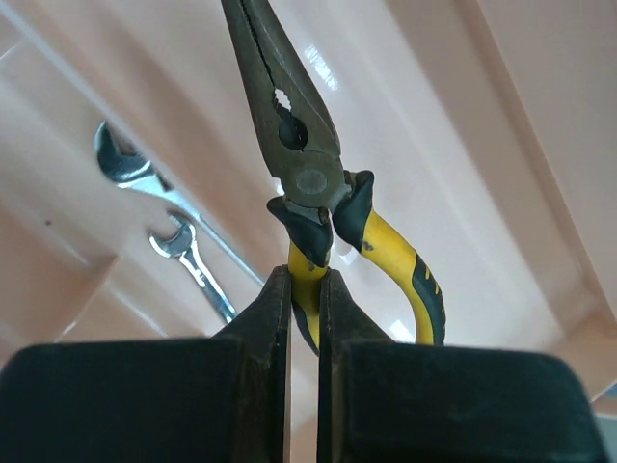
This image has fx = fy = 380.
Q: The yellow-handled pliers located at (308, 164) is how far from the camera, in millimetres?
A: 105 millimeters
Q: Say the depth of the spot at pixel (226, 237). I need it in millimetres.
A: 310 millimeters
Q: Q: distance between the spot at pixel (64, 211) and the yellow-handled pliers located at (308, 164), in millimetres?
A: 250 millimeters
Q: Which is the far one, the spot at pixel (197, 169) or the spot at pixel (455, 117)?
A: The spot at pixel (197, 169)
